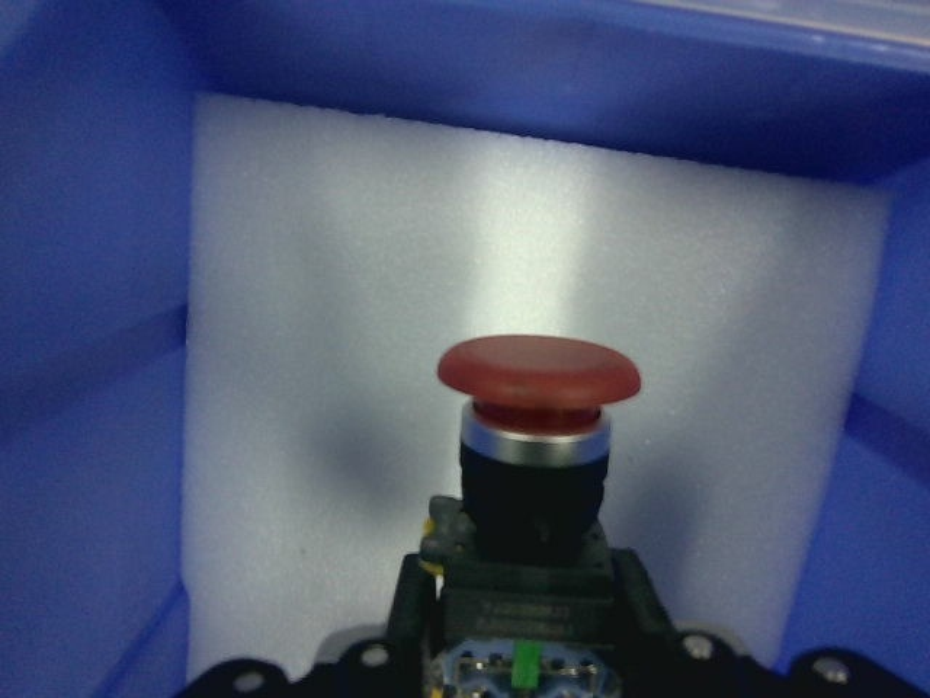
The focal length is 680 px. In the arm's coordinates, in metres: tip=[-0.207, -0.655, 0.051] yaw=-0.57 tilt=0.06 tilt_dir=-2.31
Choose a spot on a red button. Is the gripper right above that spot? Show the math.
Red button: at (538, 371)
Going straight down, the gripper lands at: (517, 592)
Gap right in the picture ≈ 0.003 m
Gap up in the picture ≈ 0.058 m
Picture right, in the arm's axes = (cos(yaw), sin(yaw)) = (cos(-0.57), sin(-0.57)) = (0.842, -0.540)
Picture up, in the arm's axes = (-sin(yaw), cos(yaw)) = (0.540, 0.842)
Move = gap right * picture right + gap up * picture up = 0.003 * (0.842, -0.540) + 0.058 * (0.540, 0.842) = (0.034, 0.047) m
Goal = tip + move = (-0.207, -0.655) + (0.034, 0.047) = (-0.173, -0.608) m
Length of the move = sqrt(0.034^2 + 0.047^2) = 0.058 m
Lined up (within 0.02 m)? 0.058 >= 0.02, so no
